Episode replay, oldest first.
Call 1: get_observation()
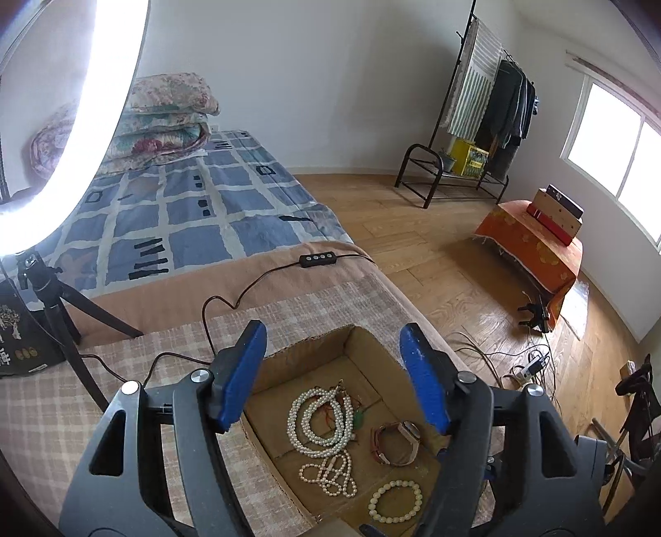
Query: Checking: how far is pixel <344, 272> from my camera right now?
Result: About 0.456 metres
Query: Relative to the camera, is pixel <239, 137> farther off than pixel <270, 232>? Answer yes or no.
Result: Yes
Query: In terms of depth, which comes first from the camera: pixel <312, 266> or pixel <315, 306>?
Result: Pixel <315, 306>
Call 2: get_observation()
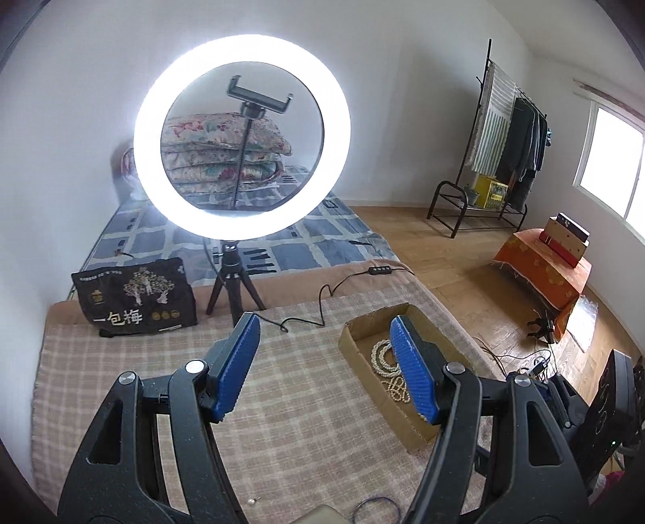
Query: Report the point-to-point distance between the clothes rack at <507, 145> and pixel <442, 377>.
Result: About 2.408 metres
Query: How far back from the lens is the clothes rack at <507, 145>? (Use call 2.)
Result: About 1.585 metres
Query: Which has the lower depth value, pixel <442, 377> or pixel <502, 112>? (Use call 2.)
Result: Pixel <442, 377>
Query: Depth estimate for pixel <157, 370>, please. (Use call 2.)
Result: About 0.321 metres
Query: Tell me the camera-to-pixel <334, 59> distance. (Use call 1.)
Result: About 1.161 metres
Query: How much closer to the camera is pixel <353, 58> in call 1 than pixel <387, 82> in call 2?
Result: 0.201 metres
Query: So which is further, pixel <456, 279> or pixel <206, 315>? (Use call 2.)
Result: Pixel <456, 279>
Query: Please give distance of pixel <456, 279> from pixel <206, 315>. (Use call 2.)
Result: About 1.316 metres
